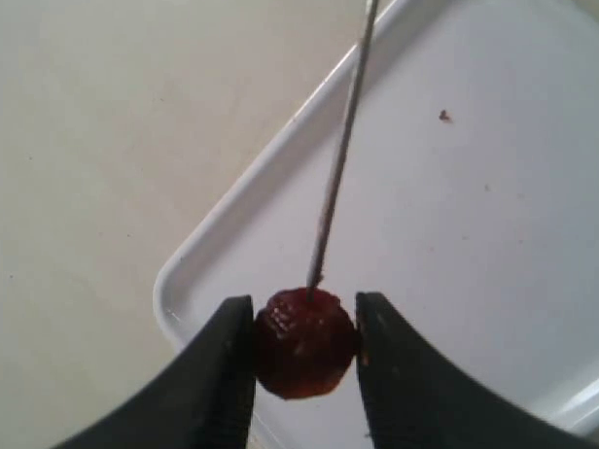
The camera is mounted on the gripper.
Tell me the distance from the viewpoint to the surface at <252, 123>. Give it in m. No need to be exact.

0.26 m

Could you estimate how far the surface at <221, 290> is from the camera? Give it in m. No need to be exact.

0.28 m

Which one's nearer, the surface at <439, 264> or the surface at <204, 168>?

the surface at <439, 264>

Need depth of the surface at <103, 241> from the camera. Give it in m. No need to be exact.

0.30 m

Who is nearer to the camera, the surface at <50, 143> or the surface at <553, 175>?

the surface at <553, 175>

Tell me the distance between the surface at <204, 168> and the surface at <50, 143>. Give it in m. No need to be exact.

0.11 m

